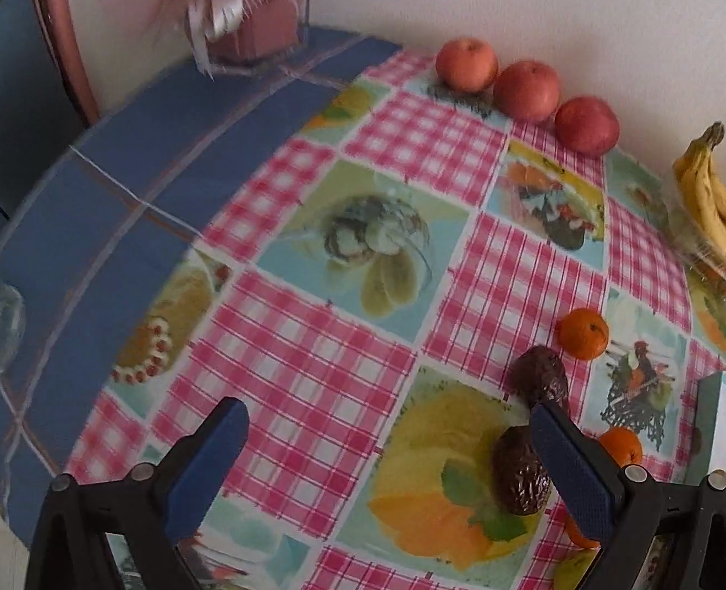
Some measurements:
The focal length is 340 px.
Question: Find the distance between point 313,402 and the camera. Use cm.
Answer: 18.3cm.

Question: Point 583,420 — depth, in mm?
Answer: 183mm.

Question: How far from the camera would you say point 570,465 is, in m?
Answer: 0.071m.

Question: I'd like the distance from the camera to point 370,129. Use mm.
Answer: 279mm.

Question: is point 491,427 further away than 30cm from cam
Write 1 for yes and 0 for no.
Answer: 0

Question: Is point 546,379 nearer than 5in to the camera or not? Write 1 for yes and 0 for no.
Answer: 0

